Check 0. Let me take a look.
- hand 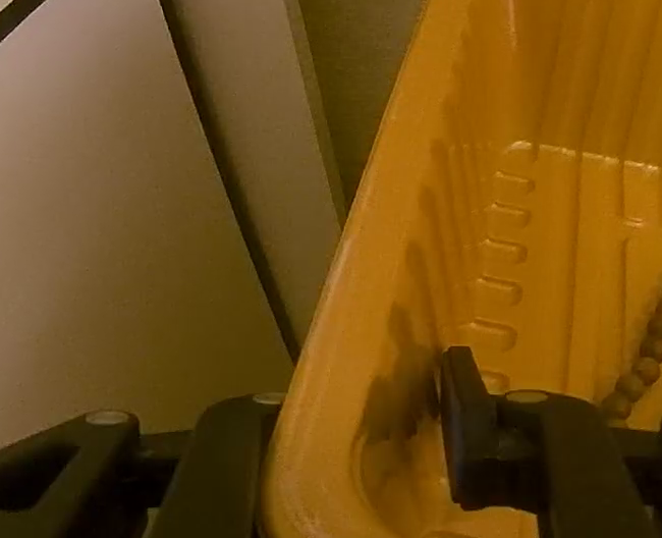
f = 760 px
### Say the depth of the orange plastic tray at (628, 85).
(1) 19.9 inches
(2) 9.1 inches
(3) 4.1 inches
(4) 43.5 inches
(2)

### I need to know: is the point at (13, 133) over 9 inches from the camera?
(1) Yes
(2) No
(1)

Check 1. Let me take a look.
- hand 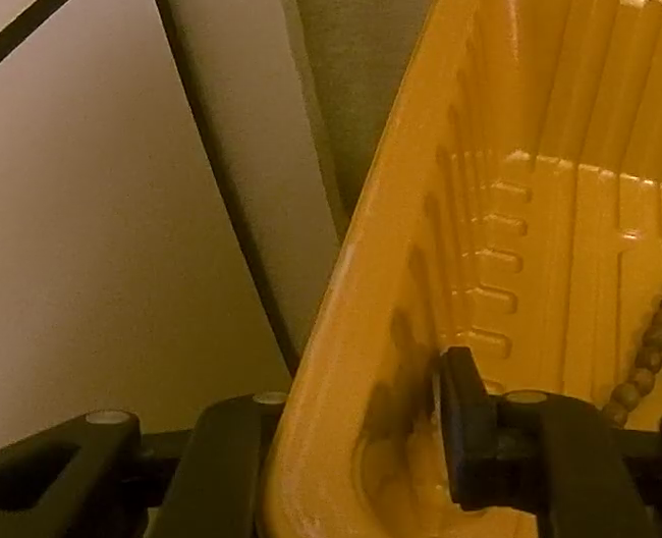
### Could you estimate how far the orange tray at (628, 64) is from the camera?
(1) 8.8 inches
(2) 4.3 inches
(1)

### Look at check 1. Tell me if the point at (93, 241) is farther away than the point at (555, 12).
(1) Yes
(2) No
(1)

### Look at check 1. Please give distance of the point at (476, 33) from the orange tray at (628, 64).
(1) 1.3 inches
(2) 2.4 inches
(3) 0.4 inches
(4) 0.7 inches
(2)

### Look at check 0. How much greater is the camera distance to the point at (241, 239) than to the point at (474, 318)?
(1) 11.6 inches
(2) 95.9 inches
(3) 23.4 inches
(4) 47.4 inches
(1)

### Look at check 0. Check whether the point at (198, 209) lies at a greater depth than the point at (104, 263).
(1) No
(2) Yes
(2)

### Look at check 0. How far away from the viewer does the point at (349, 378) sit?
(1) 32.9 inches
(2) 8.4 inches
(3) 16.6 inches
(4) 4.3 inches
(4)

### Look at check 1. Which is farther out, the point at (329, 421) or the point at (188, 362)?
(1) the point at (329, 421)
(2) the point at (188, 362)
(2)

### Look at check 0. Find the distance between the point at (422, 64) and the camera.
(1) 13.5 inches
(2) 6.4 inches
(2)

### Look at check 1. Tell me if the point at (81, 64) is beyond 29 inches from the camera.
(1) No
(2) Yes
(1)

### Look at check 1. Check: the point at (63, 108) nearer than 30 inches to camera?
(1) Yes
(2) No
(1)

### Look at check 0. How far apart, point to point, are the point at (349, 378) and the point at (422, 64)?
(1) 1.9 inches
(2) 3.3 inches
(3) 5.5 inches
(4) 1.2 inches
(2)

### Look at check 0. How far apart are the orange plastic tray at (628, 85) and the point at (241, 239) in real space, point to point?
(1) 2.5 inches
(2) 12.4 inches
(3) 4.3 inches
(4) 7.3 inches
(2)

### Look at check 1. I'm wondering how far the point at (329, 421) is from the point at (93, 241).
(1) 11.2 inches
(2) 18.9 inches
(1)

